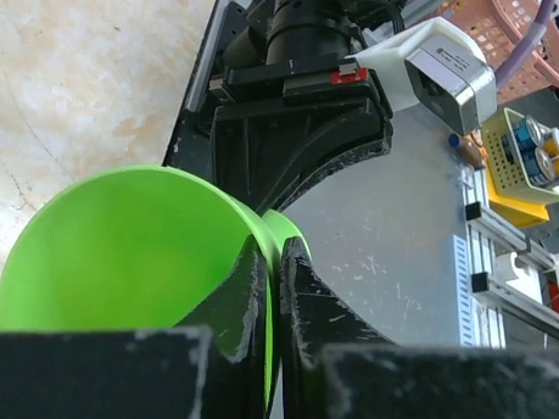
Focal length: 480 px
Looking at this photo, what's the depth of the point at (x=140, y=74)? 452 mm
Estimate how far from the lens the point at (x=55, y=182) is. 368 mm
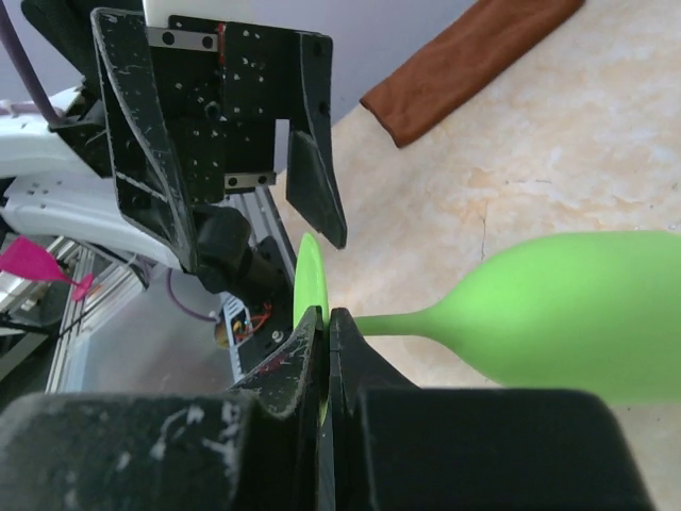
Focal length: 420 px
Looking at this photo, what's the depth of the point at (x=88, y=376)? 748 mm
Estimate how far from the lens the point at (x=347, y=397) is. 74 mm
